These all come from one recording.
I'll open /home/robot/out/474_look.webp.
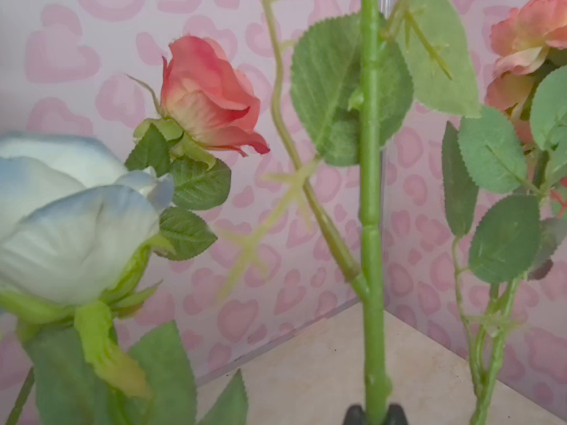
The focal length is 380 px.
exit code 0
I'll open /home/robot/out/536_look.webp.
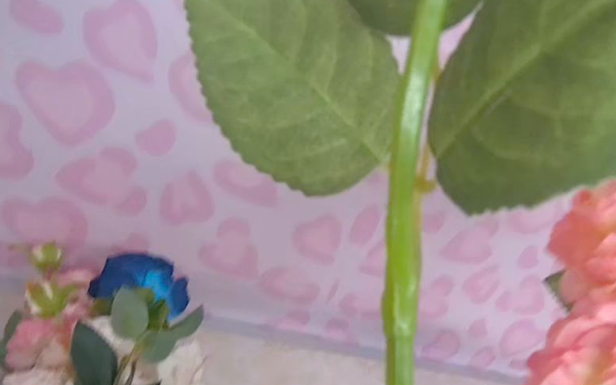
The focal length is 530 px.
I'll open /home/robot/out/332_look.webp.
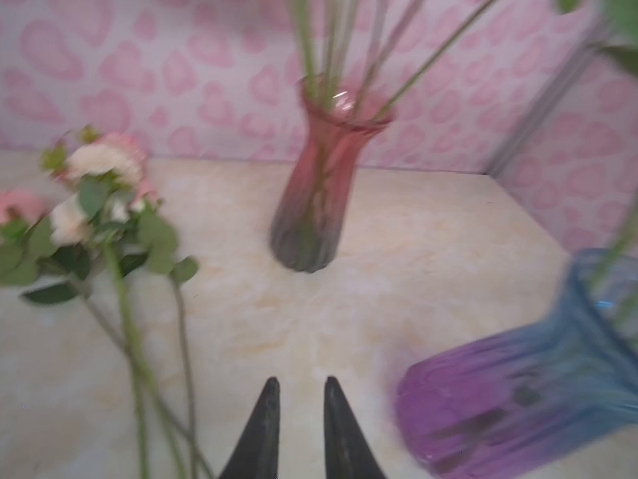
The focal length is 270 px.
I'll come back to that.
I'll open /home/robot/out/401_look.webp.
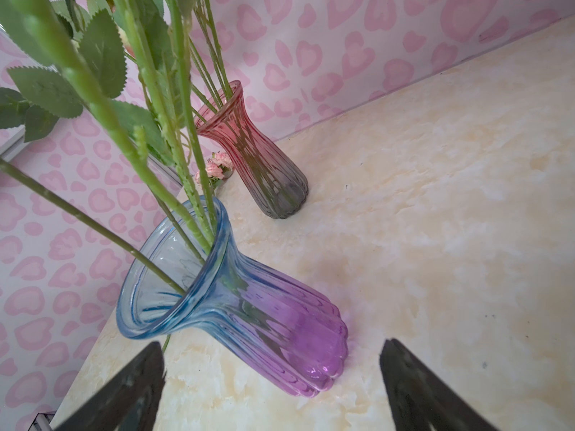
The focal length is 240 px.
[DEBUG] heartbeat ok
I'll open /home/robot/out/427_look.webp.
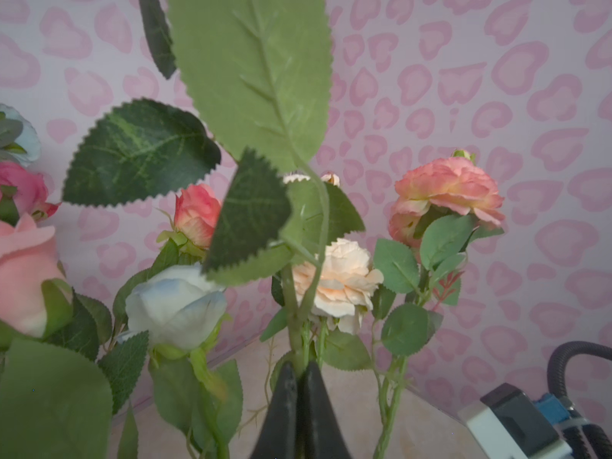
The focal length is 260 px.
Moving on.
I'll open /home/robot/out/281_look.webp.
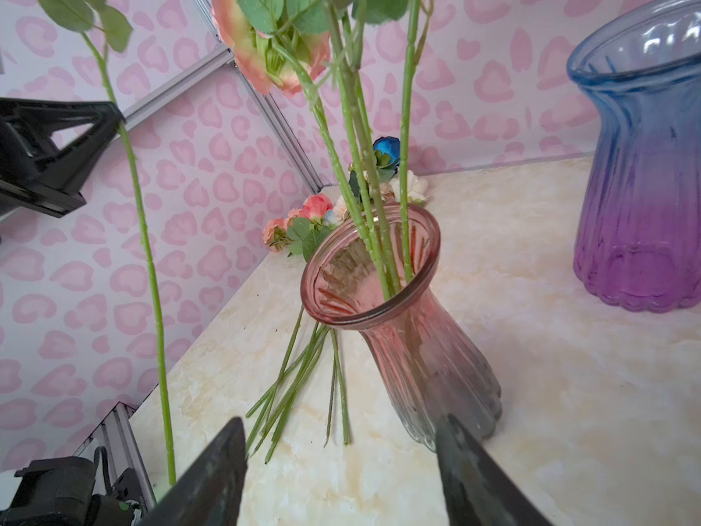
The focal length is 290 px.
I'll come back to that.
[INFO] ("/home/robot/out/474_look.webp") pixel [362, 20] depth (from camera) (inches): 3.7
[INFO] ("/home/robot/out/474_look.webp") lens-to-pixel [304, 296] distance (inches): 29.4
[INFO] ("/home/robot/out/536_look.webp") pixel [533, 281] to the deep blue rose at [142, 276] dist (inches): 19.1
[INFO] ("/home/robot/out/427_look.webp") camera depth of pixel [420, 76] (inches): 20.8
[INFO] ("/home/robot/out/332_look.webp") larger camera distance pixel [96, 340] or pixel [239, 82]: pixel [239, 82]
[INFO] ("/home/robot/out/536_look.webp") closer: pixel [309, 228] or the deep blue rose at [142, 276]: deep blue rose at [142, 276]
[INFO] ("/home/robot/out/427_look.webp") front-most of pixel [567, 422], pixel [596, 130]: pixel [567, 422]
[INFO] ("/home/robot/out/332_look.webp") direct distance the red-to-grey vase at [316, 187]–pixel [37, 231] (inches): 12.6
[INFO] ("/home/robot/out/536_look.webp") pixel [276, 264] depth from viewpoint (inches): 24.4
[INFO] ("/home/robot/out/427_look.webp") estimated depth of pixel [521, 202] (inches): 18.1
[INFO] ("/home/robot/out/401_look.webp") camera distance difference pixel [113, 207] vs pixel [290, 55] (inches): 8.8
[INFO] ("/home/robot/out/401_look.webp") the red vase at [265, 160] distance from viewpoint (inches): 15.4
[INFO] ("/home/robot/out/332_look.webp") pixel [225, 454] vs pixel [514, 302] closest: pixel [225, 454]
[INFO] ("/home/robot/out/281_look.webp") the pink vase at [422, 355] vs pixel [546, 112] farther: pixel [546, 112]
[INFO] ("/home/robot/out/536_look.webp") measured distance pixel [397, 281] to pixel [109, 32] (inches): 18.2
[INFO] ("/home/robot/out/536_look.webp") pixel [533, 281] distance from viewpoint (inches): 26.4
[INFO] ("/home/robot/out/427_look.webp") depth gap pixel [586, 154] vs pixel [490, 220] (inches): 8.7
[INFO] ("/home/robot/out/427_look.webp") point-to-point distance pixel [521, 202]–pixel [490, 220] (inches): 14.8
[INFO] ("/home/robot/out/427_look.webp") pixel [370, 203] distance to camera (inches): 25.4
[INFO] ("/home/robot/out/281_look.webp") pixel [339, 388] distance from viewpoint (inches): 15.5
